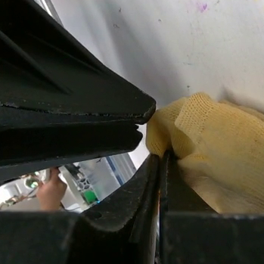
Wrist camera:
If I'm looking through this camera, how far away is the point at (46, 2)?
~27.1 cm

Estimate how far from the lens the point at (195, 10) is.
~9.6 cm

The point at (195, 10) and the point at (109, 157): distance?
~26.3 cm

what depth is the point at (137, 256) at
~5.9 cm

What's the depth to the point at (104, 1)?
~15.9 cm

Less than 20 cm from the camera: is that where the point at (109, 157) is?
No

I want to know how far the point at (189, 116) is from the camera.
~10.7 cm

